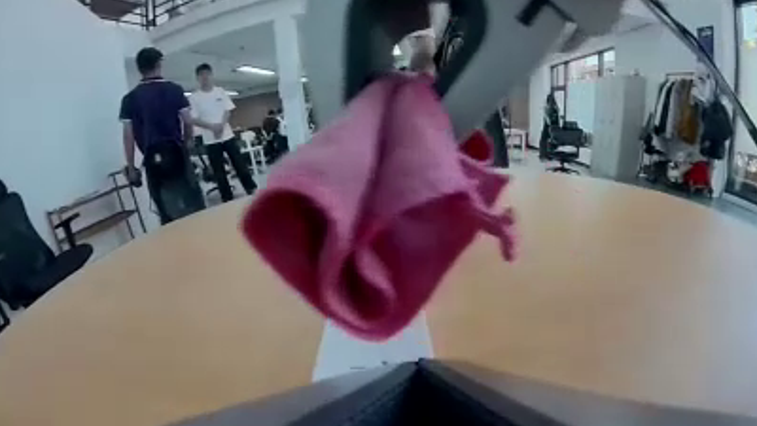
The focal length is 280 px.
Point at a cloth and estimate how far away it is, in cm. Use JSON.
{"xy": [366, 214], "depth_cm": 8.9}
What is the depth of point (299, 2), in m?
3.451
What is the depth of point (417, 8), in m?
0.117
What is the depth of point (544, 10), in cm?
10.0
